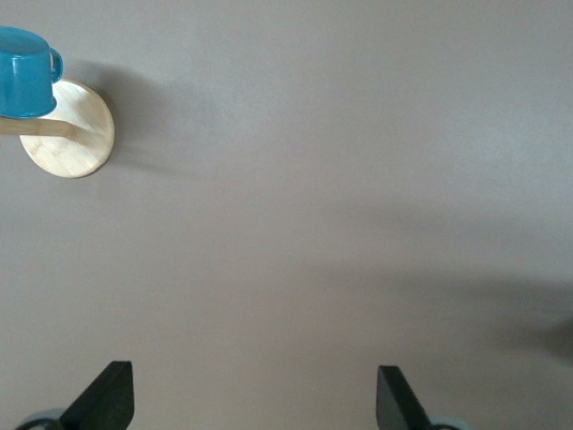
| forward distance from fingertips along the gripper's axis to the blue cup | 26.1 centimeters |
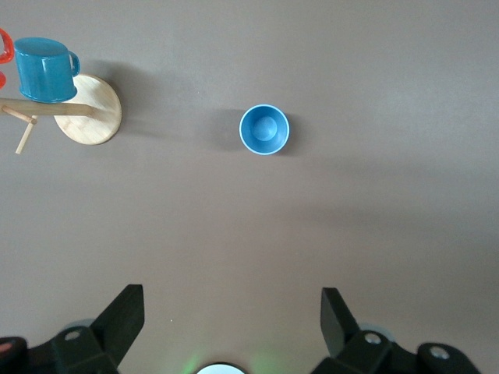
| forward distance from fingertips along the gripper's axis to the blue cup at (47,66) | 27.4 centimeters |
